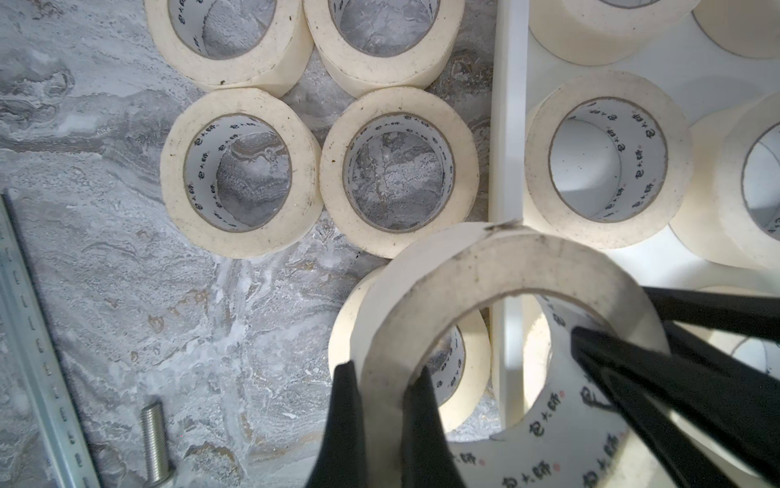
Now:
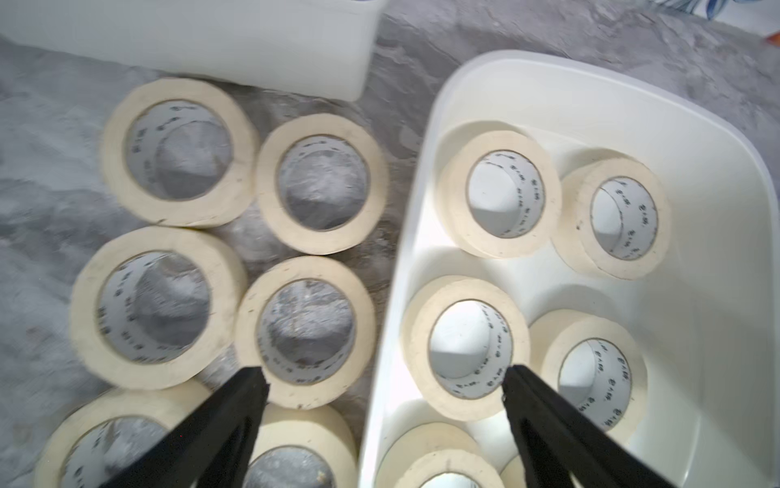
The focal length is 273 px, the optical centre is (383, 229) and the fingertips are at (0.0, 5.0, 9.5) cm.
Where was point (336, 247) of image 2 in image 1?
[414, 71]
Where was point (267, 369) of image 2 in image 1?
[363, 221]
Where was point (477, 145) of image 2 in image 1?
out of view
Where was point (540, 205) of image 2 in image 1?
out of view
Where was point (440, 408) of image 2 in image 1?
[577, 236]
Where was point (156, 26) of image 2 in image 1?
out of view
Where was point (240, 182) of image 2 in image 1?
[292, 20]
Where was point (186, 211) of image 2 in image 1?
[244, 66]
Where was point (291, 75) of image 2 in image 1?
out of view
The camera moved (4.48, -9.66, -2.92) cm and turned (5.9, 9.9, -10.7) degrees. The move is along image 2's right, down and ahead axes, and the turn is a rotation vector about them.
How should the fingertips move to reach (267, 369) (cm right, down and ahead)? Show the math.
Match in image 1: (363, 221)
Lens distortion: small, but non-square pixels can throw off triangulation
Depth by eye ≈ 22.1 cm
Right of the camera ≈ -9.4 cm
Down from the camera ≈ 10.6 cm
From the fingertips = (right, down, depth) - fingertips = (-9.4, 10.6, 22.1) - (0.0, 5.0, 9.5) = (-9.4, 5.6, 12.6) cm
Between the fingers? no
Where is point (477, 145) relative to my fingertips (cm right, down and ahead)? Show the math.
Match in image 1: out of view, so can't triangulate
Depth by eye ≈ 26.0 cm
Right of the camera ≈ 9.0 cm
Down from the camera ≈ -7.4 cm
From the fingertips = (right, down, depth) - fingertips = (9.0, -7.4, 26.0) - (0.0, 5.0, 9.5) = (9.0, -12.4, 16.5) cm
Between the fingers? no
